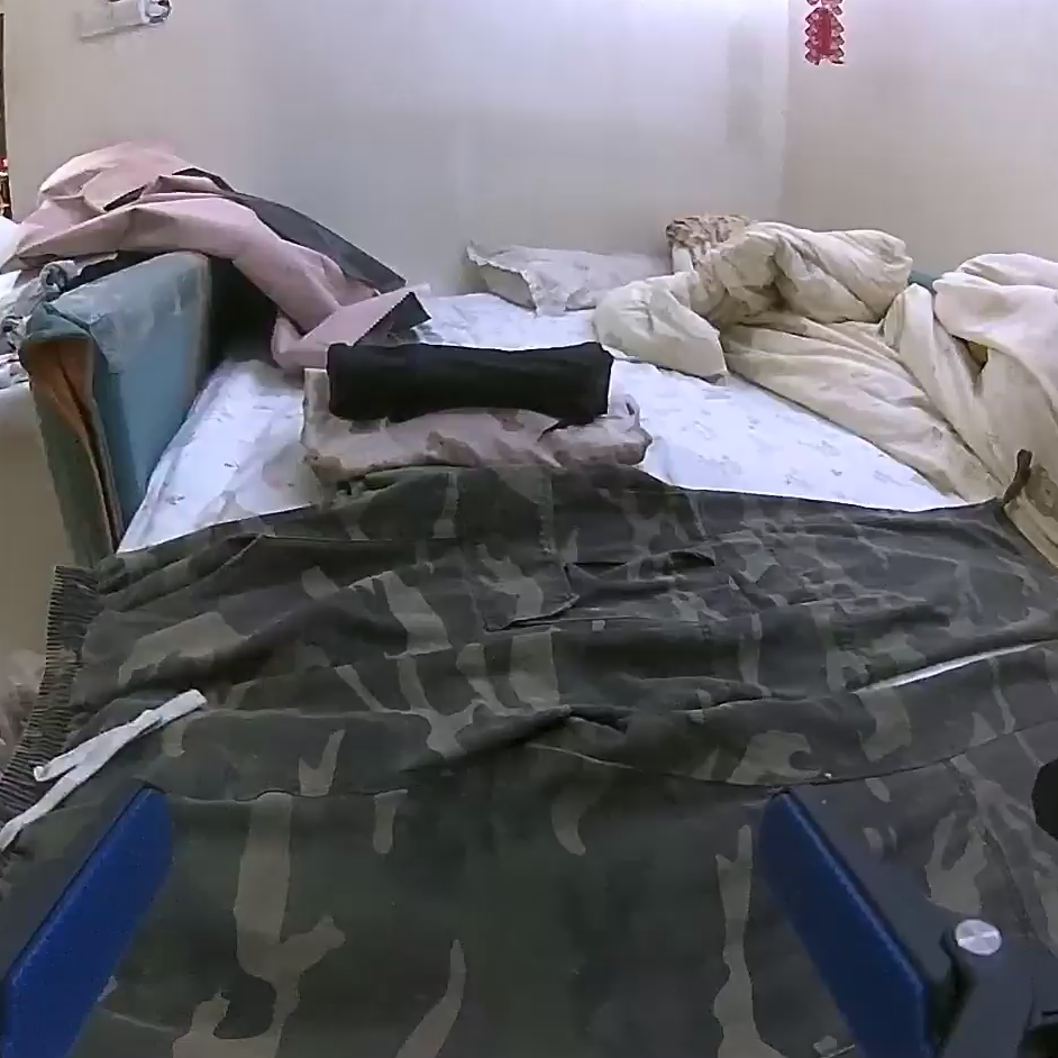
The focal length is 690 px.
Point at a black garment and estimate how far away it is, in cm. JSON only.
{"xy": [412, 379], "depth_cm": 59.7}
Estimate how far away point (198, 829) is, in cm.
29.1
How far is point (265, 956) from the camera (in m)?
0.243
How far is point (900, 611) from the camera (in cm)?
47.5
